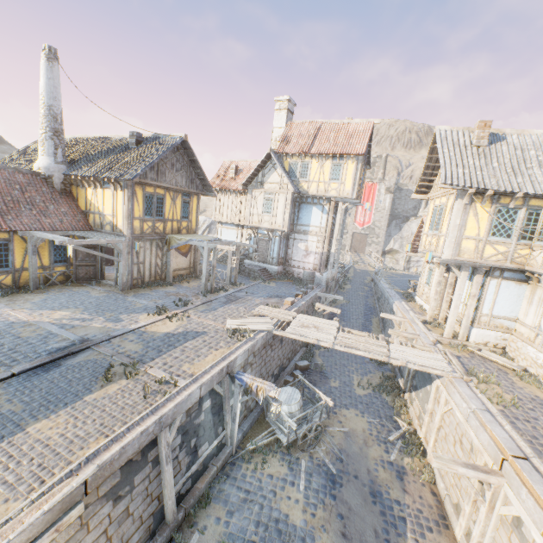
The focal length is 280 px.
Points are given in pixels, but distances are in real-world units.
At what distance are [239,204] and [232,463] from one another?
803 inches

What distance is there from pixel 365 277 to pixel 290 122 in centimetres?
1929

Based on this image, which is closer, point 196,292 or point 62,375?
point 62,375

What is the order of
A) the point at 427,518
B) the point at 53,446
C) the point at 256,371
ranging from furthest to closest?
the point at 256,371
the point at 427,518
the point at 53,446

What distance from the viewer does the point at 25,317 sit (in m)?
10.5

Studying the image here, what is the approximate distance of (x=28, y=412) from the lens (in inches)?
242

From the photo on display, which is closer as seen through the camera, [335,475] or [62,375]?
[62,375]

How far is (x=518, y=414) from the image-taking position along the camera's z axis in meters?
8.30

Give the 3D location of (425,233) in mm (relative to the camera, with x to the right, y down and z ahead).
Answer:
(8461, -2110, 15237)

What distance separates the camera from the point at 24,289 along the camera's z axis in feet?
43.7

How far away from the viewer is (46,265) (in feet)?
46.3

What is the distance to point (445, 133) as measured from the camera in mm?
12993

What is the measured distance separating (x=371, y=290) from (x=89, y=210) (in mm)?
25904

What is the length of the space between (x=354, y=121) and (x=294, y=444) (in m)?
21.9

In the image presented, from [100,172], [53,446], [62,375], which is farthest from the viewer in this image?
[100,172]

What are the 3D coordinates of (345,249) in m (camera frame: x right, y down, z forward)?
(14.67, -4.38, 55.10)

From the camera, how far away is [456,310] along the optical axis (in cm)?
1297

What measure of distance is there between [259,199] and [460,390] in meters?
18.5

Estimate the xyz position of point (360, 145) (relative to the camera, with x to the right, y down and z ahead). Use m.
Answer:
(6.36, -9.02, 19.75)

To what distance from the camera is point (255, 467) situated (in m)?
9.04

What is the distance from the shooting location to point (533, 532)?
5.35 m

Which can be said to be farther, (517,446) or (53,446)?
(517,446)

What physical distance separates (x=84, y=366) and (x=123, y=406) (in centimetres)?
238
